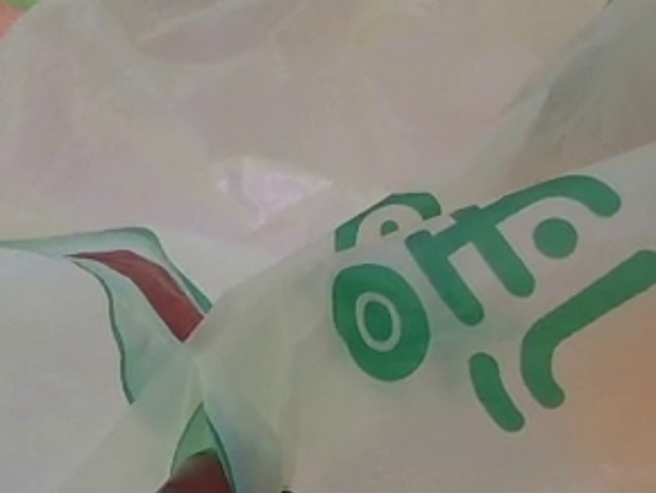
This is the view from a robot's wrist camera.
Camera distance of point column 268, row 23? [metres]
It's about 0.29 m away.
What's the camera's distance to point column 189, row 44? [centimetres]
29 cm, roughly.
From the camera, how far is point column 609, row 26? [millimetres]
Point column 609, row 26 sits about 222 mm away.
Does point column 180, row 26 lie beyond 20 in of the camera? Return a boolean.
False
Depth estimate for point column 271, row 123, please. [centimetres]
It's roughly 28 cm from the lens.
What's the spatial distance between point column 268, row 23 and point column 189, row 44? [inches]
Just about 1 in.
